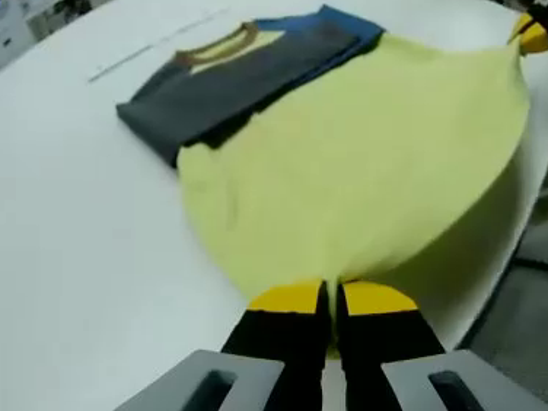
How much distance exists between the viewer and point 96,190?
280mm

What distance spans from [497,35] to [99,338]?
2.078 feet

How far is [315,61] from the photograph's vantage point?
0.322 meters

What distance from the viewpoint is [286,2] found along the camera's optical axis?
0.483m

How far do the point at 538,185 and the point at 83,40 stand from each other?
0.884m

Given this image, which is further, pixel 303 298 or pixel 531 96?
pixel 531 96

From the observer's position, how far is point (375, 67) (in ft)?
0.987

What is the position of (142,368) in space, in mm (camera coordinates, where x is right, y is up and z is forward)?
(-96, -117, 183)

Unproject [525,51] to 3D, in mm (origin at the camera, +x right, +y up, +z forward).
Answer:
(253, 148, 208)

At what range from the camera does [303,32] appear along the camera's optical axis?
37.9 cm

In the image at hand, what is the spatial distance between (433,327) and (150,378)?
0.625 ft

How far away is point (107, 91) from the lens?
392 mm

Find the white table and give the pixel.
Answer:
[25,244]

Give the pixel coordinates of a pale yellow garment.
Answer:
(360, 156)

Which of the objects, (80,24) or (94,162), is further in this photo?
(80,24)

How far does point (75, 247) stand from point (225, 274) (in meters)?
0.155

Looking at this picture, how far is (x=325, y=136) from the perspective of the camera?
24.2 centimetres

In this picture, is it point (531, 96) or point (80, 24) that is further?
point (80, 24)

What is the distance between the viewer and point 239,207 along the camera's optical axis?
0.718 feet
